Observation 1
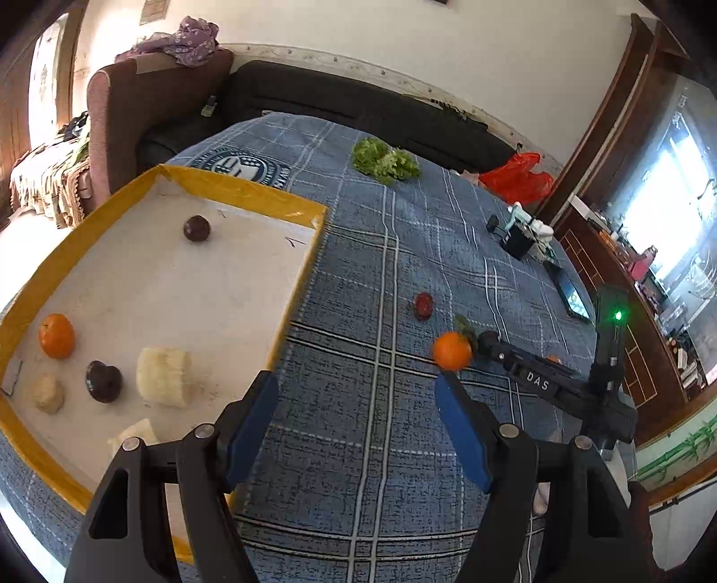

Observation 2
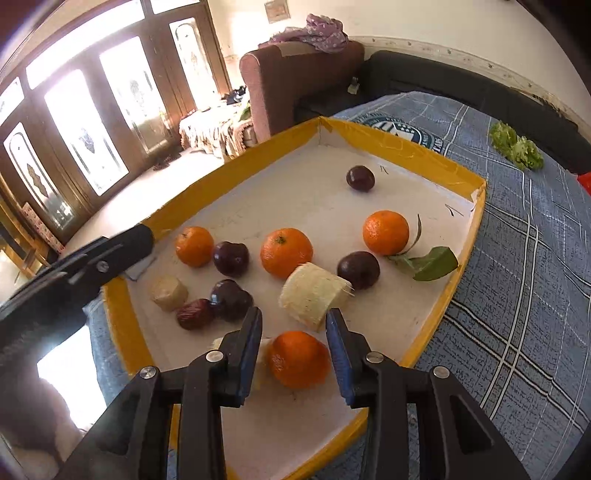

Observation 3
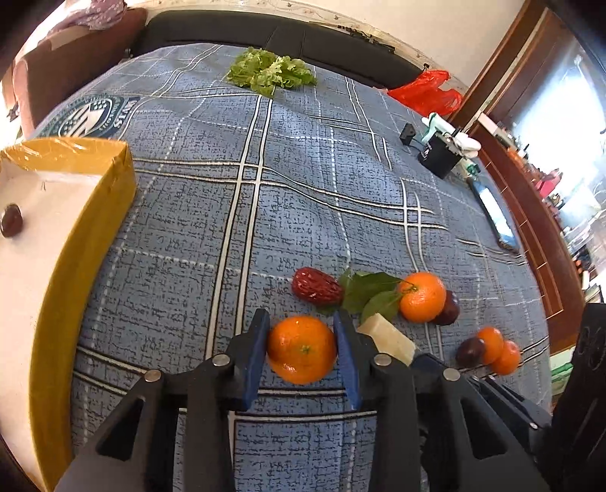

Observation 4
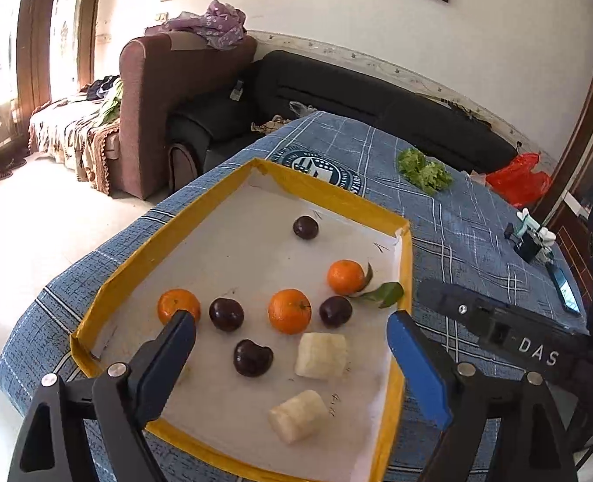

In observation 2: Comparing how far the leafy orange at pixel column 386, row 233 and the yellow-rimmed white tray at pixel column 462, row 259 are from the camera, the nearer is the yellow-rimmed white tray.
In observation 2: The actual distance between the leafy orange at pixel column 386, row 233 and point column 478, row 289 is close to 98 mm.
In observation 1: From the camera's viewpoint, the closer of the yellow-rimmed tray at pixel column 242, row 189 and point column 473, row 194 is the yellow-rimmed tray at pixel column 242, row 189.
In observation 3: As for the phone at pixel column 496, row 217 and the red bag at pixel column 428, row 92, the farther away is the red bag.
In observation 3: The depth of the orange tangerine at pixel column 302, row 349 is 98 mm.
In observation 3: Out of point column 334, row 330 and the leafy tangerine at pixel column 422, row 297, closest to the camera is point column 334, row 330.
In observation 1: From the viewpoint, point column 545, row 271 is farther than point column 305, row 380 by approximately 286 mm.
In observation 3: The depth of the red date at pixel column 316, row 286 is 132 mm.
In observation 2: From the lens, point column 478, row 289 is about 140 mm away.
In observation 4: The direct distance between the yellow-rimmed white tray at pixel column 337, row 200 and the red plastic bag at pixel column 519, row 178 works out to 1230 mm.
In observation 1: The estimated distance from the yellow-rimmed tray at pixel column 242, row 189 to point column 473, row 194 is 540 mm.
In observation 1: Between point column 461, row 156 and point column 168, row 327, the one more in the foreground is point column 168, row 327.
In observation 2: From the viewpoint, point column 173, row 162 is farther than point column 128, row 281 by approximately 2050 mm.
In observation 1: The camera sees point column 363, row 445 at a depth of 177 mm.
